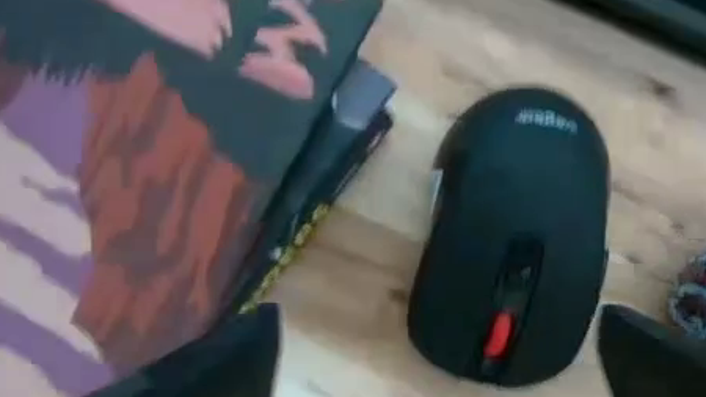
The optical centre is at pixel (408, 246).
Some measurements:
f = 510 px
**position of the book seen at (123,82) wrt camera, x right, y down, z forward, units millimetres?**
(-89, -51, 160)

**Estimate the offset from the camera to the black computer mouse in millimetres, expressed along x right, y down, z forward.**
(32, 13, 161)

